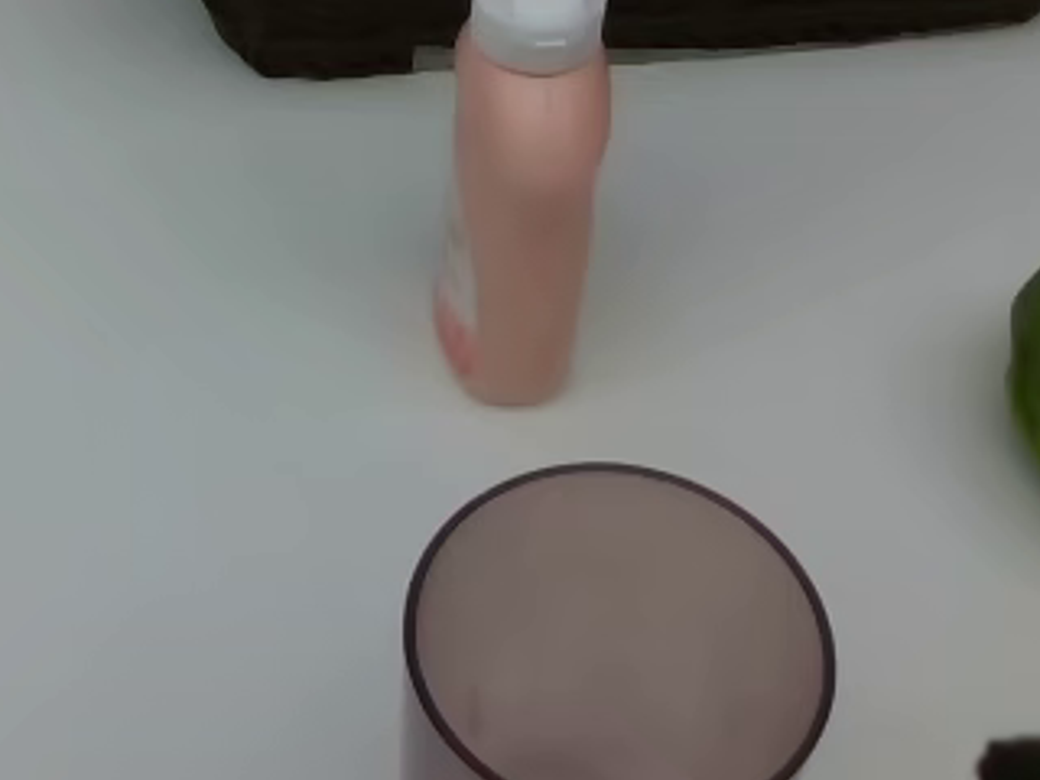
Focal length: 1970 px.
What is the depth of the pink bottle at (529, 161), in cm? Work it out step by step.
Actual size ≈ 3.1 cm
Opposite edges: (457, 155), (600, 167)
Size in the image = √((600 - 457)² + (167 - 155)²) = 144 px
Depth = focal length × actual size / size in the image = 1970 × 3.1 / 144 = 42.4 cm
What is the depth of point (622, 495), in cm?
34.2
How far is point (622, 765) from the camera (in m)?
0.390
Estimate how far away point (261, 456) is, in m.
0.462
